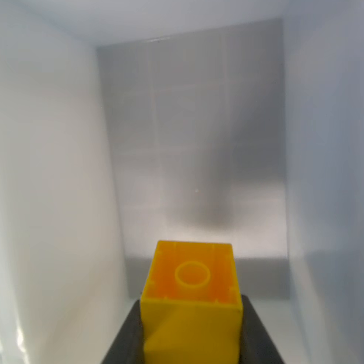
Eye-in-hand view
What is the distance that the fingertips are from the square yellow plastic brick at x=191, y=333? Around 1.8 cm, I'd say.
